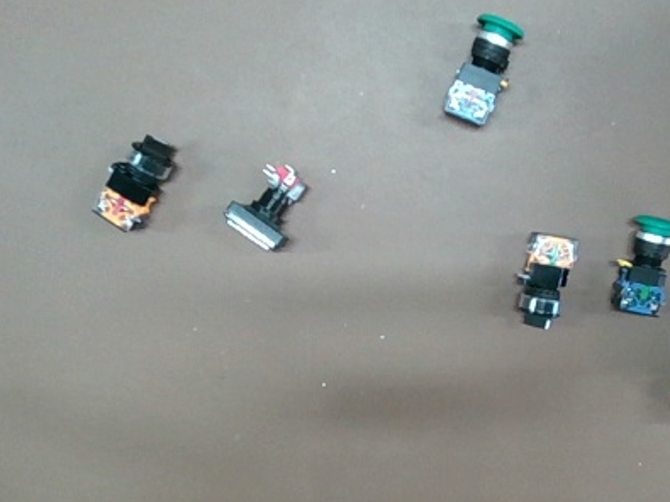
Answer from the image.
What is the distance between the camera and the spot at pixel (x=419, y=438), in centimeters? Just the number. 57
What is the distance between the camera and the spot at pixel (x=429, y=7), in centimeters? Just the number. 53
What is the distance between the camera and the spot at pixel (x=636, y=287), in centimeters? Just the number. 51
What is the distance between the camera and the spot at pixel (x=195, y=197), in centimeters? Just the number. 57
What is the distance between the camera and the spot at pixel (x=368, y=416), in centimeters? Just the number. 57
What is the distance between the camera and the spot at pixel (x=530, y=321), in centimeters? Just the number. 53
